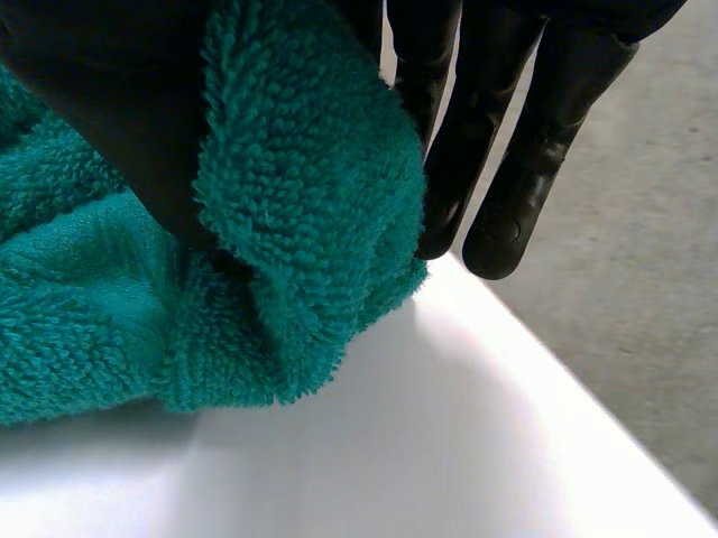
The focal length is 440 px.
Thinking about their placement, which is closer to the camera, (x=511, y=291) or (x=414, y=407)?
(x=414, y=407)

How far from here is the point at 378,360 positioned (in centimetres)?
18.4

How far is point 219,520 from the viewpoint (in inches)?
3.97

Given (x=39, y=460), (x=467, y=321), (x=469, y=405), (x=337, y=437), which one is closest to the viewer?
(x=39, y=460)

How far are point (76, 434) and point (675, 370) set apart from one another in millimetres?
717

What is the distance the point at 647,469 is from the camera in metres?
0.150

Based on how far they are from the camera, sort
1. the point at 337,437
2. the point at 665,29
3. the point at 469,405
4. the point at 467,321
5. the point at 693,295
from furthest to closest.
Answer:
1. the point at 693,295
2. the point at 665,29
3. the point at 467,321
4. the point at 469,405
5. the point at 337,437

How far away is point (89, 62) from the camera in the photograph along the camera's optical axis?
0.205 feet

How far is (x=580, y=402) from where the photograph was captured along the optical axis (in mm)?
182

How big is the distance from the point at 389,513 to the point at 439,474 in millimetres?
22

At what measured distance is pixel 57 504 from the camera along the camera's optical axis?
0.096 m

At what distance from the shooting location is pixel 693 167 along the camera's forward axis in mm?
508

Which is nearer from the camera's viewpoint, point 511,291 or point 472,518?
point 472,518

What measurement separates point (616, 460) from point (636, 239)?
47.0cm

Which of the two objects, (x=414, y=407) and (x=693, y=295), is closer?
(x=414, y=407)

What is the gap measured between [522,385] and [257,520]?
0.128 meters

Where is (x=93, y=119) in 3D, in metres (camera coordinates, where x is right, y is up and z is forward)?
(-0.040, 0.022, 0.067)

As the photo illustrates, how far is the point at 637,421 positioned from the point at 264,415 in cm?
68.0

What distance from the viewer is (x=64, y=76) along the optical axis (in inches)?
2.49

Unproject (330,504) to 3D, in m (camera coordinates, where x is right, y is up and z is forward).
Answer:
(-0.006, -0.061, 0.112)

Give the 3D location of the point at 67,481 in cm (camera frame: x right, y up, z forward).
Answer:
(-6.8, -5.1, 10.3)

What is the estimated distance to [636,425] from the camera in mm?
631

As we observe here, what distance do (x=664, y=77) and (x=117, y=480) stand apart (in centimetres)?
59.4
